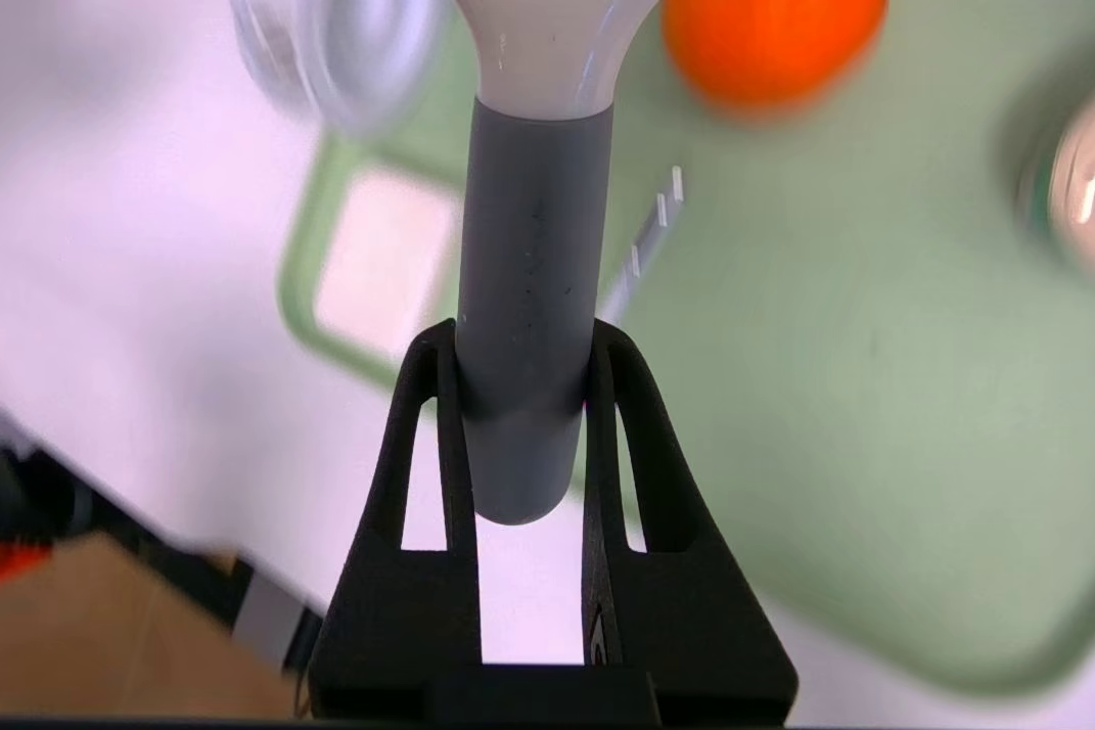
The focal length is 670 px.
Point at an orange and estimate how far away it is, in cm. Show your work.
Position in the image: (761, 52)
Endpoints: (670, 55), (857, 55)
Size in the image = 857 - 670 = 187 px
Actual size ≈ 5.7 cm
Depth = focal length × actual size / size in the image = 670 × 5.7 / 187 = 20.4 cm
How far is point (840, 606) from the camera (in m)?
0.278
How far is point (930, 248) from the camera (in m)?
0.262
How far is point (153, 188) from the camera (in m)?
0.412
